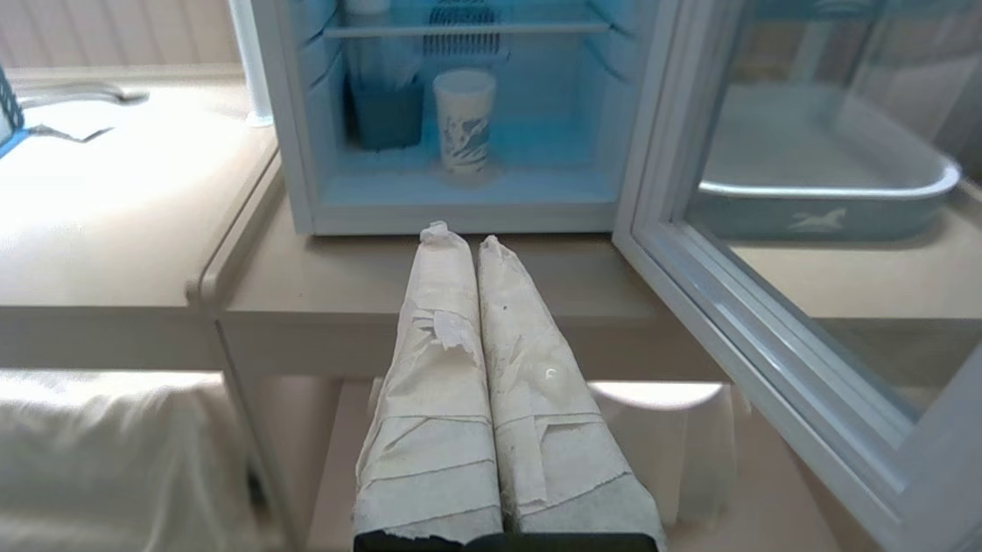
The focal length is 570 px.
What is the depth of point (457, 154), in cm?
63.6
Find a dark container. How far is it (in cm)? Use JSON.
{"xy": [387, 115], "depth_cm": 67.4}
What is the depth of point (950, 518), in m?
0.293
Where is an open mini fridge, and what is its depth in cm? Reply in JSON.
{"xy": [291, 156], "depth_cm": 57.2}
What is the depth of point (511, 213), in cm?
61.2
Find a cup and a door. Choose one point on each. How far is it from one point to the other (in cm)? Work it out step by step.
Cup: at (463, 120), depth ≈ 60.5 cm
Door: at (736, 268), depth ≈ 46.4 cm
Offset across the image ≈ 26.9 cm
Depth offset = 60.5 - 46.4 = 14.1 cm
Total distance = √(offset across the image² + depth offset²) = √(26.9² + 14.1²) = 30.4 cm
